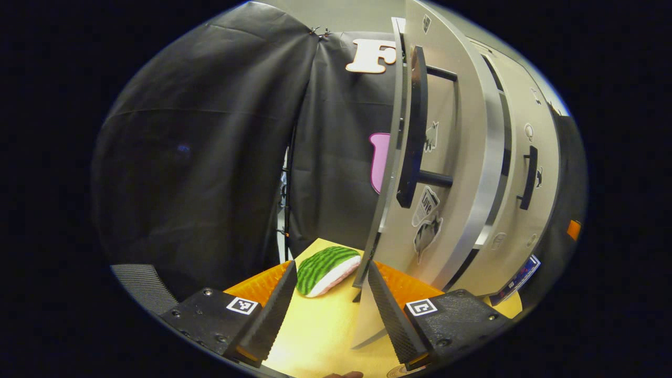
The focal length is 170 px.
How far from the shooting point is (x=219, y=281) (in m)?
0.41

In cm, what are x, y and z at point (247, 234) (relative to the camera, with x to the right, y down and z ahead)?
(-32.5, 17.8, 53.9)

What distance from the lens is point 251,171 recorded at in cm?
50.8

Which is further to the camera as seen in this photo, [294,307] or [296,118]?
[296,118]

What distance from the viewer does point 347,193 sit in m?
0.72

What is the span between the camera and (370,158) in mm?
656

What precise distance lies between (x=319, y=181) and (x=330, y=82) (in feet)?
1.79

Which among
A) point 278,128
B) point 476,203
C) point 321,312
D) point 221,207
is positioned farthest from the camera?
point 278,128

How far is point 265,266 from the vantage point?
0.69m

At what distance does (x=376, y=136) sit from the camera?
599 mm

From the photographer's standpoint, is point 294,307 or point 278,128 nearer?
point 294,307

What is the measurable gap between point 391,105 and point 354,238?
0.68 metres

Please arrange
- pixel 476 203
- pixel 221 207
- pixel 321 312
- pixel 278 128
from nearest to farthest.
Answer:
pixel 476 203, pixel 321 312, pixel 221 207, pixel 278 128

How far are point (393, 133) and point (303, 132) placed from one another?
0.48 metres

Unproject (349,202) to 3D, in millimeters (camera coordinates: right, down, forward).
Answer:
(58, 50, 724)

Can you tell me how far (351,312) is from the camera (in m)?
0.37

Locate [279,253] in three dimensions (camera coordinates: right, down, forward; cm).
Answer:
(-31.1, 38.6, 83.3)

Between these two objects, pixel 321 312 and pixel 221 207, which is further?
pixel 221 207

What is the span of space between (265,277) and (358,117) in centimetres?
69.5

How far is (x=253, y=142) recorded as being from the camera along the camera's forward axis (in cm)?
48.4

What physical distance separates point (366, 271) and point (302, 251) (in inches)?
20.35

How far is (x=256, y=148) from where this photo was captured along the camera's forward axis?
502mm

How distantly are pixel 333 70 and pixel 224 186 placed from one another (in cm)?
75.4
